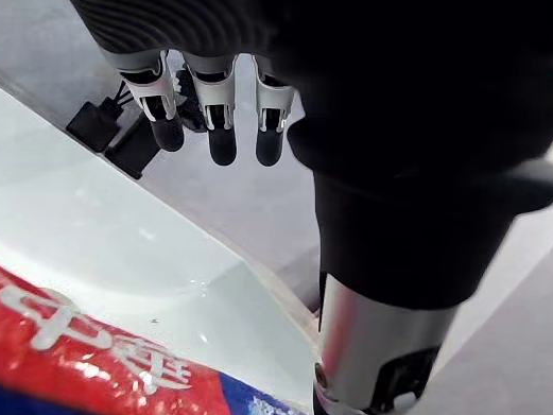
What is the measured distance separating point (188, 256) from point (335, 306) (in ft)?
1.271

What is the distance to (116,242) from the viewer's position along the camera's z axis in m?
0.370

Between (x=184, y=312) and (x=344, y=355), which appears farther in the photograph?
(x=184, y=312)

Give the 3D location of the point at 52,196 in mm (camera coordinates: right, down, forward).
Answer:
(-227, -11, 327)

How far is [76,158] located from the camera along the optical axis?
13.18 inches

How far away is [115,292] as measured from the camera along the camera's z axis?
1.180 feet

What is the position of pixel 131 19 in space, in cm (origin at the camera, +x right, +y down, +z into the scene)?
(-3.2, -4.1, 6.9)

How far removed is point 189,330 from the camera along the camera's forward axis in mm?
371

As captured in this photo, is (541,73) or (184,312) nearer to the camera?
(541,73)

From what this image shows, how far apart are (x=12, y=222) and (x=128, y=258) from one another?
115 mm

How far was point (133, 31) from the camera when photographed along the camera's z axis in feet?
0.241

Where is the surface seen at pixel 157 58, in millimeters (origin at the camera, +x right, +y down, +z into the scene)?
(-37, -46, 99)

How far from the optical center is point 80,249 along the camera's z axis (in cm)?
34.5

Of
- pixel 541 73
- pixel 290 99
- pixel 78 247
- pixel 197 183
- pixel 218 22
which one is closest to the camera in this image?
pixel 541 73

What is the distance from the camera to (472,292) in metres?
0.060

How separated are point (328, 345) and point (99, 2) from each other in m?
0.087

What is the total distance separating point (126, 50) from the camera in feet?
0.276

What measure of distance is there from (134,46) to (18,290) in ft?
0.207

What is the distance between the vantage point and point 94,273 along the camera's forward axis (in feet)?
1.157

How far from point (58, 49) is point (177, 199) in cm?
25.0

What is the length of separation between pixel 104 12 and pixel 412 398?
10.9 cm

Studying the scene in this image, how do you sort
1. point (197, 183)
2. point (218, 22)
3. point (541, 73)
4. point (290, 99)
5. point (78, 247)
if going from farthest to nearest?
point (197, 183), point (78, 247), point (290, 99), point (218, 22), point (541, 73)

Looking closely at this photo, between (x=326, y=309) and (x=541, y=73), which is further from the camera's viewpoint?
(x=326, y=309)
